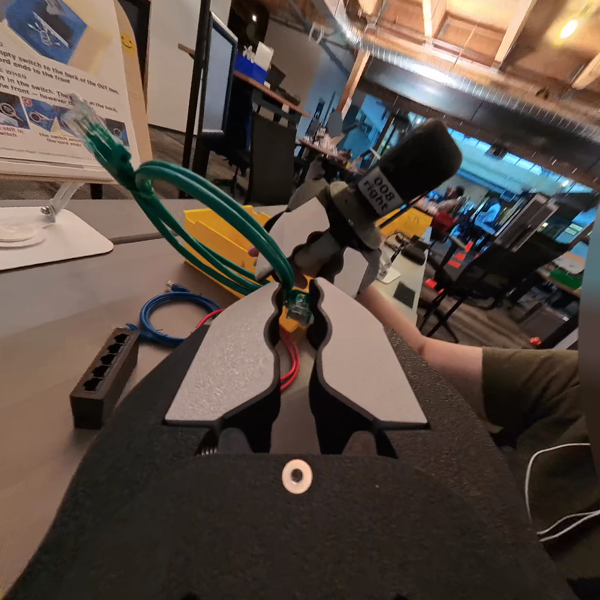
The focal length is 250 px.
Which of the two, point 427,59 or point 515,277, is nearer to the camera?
point 515,277

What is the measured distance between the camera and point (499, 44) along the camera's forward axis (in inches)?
165.85

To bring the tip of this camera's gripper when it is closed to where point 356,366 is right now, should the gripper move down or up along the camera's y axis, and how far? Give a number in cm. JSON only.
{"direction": "down", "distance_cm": 2.9}

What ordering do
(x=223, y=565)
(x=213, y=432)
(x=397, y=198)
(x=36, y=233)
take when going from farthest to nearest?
(x=36, y=233), (x=397, y=198), (x=213, y=432), (x=223, y=565)

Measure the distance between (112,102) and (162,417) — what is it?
19.09 inches

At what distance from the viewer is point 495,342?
110.69 inches

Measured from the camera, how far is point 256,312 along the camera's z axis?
3.99 inches

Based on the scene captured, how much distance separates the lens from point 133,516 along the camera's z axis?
0.044m

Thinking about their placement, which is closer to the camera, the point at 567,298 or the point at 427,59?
the point at 567,298

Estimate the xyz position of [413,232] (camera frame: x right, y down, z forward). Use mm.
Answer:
(849, -505, 1886)

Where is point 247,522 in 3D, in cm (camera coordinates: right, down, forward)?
(-0.9, 3.8, 4.3)

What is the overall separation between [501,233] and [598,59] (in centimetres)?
426.1

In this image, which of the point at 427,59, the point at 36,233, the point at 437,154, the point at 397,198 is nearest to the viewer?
the point at 437,154

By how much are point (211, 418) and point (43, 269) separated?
1.504 feet

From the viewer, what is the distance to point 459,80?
178.56 inches

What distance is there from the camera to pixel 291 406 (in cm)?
34.3

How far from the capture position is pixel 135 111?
38.6 cm

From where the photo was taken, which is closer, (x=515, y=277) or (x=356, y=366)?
(x=356, y=366)

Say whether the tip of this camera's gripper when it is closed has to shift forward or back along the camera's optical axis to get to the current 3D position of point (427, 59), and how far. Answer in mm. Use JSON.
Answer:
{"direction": "forward", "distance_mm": 4432}

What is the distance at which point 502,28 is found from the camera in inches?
159.13

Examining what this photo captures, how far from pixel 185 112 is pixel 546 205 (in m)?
5.766

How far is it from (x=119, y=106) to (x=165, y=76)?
5.486 m

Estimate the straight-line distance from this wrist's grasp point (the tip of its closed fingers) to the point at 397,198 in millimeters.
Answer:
143

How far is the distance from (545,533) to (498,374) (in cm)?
17.0

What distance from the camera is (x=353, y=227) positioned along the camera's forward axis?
0.713 feet

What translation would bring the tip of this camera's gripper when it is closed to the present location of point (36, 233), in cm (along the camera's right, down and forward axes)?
(-41.1, -9.5, 25.0)

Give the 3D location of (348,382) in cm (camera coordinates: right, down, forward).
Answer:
(1.4, 2.4, 7.3)
